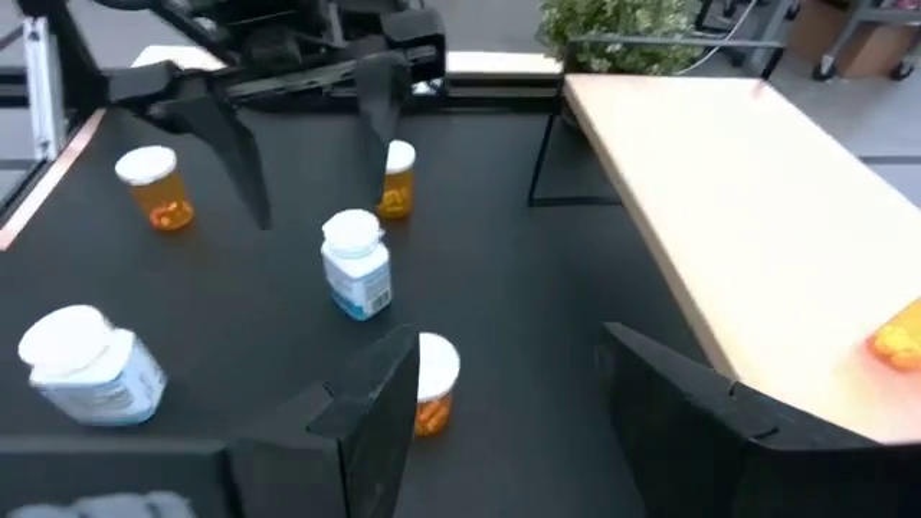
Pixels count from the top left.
To make space for a caption beside the white-capped medicine bottle located at x=97, y=374, away from the round white cap located at x=439, y=360, should the image be padded on the right or left edge? left
If a scanner read the photo column by column starting from the right, which would it reach first: the round white cap located at x=439, y=360 or the white-capped medicine bottle located at x=97, y=374? the round white cap
After mirroring the image left-to-right, which would appear higher, the white-capped medicine bottle located at x=97, y=374 or the white bottle located at x=356, y=256? the white bottle
